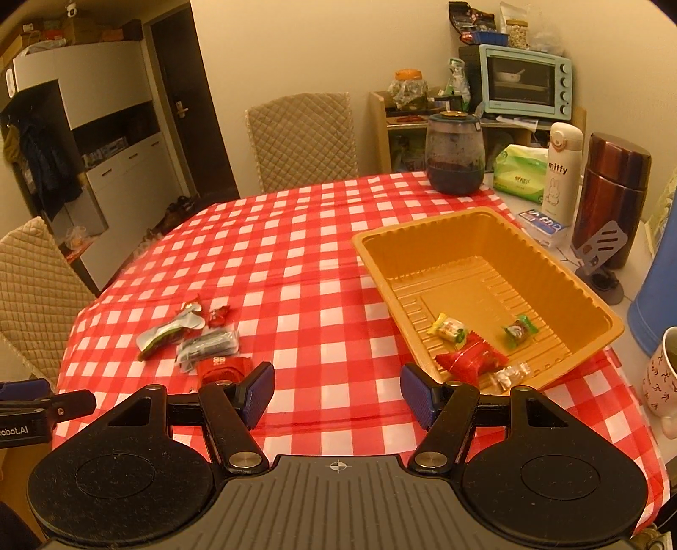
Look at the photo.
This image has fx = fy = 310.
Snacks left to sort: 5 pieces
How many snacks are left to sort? There are 5 pieces left to sort.
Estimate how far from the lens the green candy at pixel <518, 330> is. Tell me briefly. About 11.8 inches from the camera.
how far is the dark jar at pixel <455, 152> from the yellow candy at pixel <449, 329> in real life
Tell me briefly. The distance is about 15.1 inches.
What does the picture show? A gripper in front of a dining table with wrapped snacks, some in a tray and some on a checked tablecloth.
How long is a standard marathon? About 42.2 kilometres
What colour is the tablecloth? Red and white
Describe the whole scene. A table with a red and white checked cloth holds a plastic tray with a few wrapped snacks in it, and more wrapped snacks lie on the cloth to the left. Black gripper fingers reach in from the bottom of the view. Behind the table are quilted chairs, a small shelf with a toaster oven on top, and a dark door.
